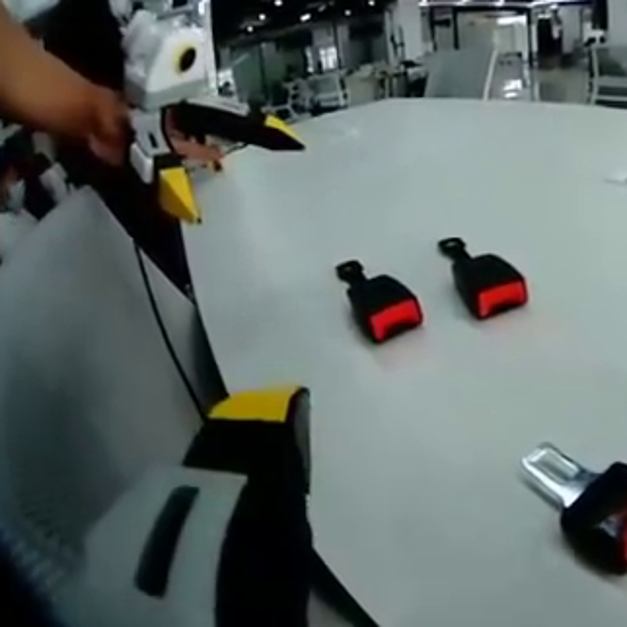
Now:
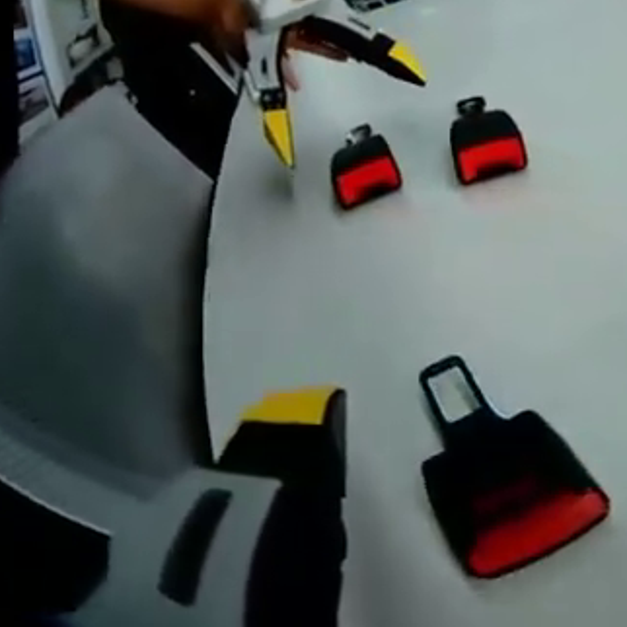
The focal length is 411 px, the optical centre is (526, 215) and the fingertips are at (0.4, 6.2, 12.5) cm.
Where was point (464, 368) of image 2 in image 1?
[555, 448]
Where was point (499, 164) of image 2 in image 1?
[506, 302]
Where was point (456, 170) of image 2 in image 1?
[468, 306]
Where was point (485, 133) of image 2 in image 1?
[492, 277]
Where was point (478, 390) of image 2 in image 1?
[571, 460]
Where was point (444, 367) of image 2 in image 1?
[539, 450]
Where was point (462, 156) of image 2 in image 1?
[478, 297]
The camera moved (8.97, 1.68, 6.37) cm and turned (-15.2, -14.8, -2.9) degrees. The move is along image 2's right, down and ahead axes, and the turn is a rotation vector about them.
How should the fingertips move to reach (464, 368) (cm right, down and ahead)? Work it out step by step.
Same point in image 1: (555, 448)
Lens distortion: large, but it has little effect on this depth
With the camera's turn undone = (555, 448) rotated by (15.2, 14.8, 2.9) degrees = (649, 331)
Disparity in x = 649 − 464 = 185 px
Pixels from centre = 649 − 526 = 123 px
Depth = (focal length × move right − pixels from centre × move ahead) ÷ disparity = (411 × 8.97 − 123 × 6.37) ÷ 185 = (3686.67 − 783.51) ÷ 185 = 2903.16 ÷ 185 = 15.7 cm
Right of the camera ≈ -2.5 cm
Down from the camera ≈ 6.2 cm
Offset = (right, down, depth) − fingertips = (-2.5, 6.2, 15.7) − (0.4, 6.2, 12.5) = (-2.9, 0.0, 3.2) cm
If I closed now, would that point be between the fingertips? no
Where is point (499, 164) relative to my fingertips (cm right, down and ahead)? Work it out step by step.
Same point in image 1: (506, 302)
Lens distortion: small
With the camera's turn undone = (506, 302) rotated by (15.2, 14.8, 2.9) degrees = (612, 193)
Disparity in x = 612 − 499 = 113 px
Pixels from centre = 612 − 526 = 86 px
Depth = (focal length × move right − pixels from centre × move ahead) ÷ disparity = (411 × 8.97 − 86 × 6.37) ÷ 113 = (3686.67 − 547.82) ÷ 113 = 3138.85 ÷ 113 = 27.8 cm
Right of the camera = (x − centre x) × depth ÷ focal length = (499 − 526) × 27.8 ÷ 411 = -1.8 cm
Down from the camera = (y − centre y) × depth ÷ focal length = (164 − 215) × 27.8 ÷ 411 = -3.4 cm
Offset = (right, down, depth) − fingertips = (-1.8, -3.4, 27.8) − (0.4, 6.2, 12.5) = (-2.2, -9.6, 15.3) cm
If I closed now, would that point be between the fingertips? no
